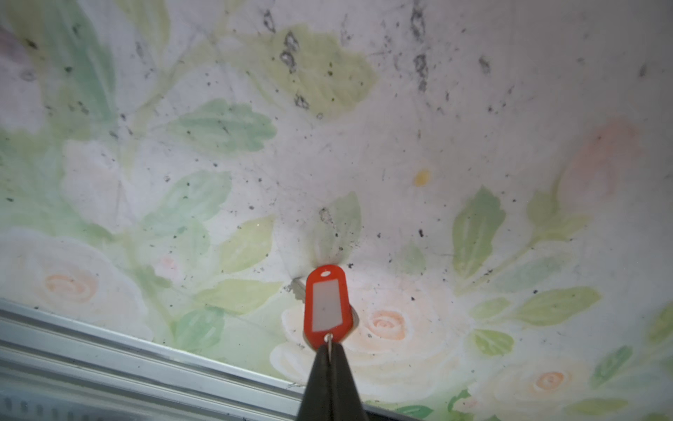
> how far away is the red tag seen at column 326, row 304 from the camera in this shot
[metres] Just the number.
0.110
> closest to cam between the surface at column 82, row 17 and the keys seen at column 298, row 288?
surface at column 82, row 17
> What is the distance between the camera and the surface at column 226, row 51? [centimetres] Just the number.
9.5
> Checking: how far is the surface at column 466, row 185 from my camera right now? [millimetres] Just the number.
120
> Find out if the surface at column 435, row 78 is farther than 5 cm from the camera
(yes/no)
Yes.
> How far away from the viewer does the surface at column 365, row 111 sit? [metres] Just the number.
0.105
